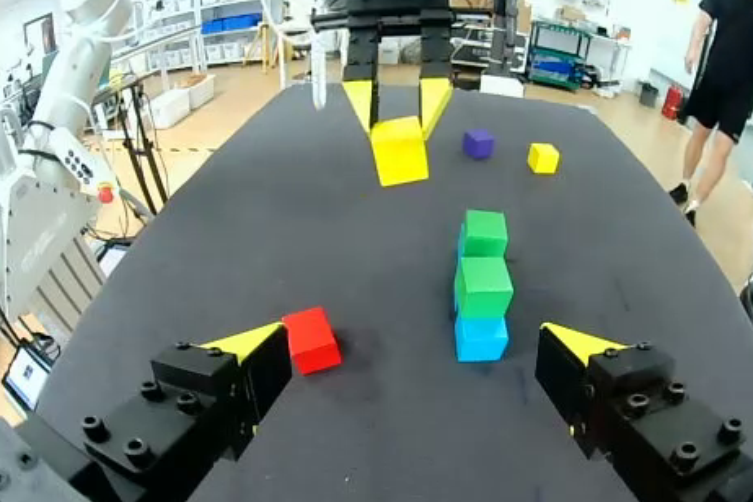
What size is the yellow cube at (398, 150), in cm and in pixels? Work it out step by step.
Actual size ≈ 4.1 cm
Endpoints: (393, 119), (405, 183)
Size in the image = sqrt((405 - 393)^2 + (183 - 119)^2) = 65 px
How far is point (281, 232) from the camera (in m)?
0.313
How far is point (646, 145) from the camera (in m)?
2.532
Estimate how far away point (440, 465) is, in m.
0.160
